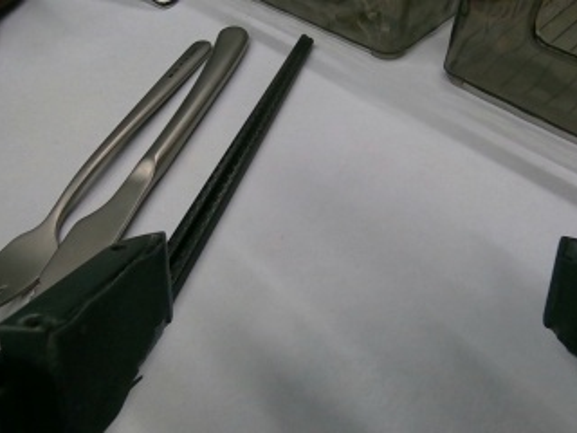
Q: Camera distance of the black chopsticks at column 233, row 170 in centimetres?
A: 16.4 centimeters
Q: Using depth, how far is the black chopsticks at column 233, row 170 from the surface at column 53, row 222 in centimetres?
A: 7.2 centimeters
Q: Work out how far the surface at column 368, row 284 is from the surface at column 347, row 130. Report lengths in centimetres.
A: 7.4 centimeters
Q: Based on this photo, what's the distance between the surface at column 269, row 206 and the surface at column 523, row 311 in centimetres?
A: 9.4 centimeters
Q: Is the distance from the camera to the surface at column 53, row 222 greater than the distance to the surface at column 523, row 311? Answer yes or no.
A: Yes
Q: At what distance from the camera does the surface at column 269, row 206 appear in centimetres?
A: 15.3 centimeters
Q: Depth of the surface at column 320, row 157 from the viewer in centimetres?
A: 16.4 centimeters
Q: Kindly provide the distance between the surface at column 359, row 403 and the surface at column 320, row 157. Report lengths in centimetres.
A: 9.5 centimeters
